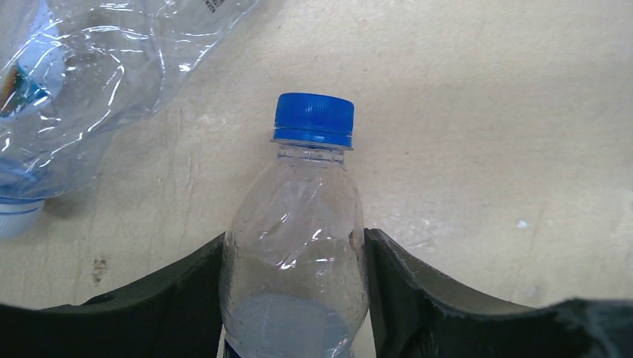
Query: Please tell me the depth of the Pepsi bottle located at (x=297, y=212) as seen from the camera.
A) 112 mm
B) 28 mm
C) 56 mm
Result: A
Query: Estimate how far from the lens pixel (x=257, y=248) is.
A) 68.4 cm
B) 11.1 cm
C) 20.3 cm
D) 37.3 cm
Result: B
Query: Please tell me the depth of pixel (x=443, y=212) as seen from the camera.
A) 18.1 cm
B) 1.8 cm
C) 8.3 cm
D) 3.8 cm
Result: A
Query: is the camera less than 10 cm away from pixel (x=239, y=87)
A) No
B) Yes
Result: A
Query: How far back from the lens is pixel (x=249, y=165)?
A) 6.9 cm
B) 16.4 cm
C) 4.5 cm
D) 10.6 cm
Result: B
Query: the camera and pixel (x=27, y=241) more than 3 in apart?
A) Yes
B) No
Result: A
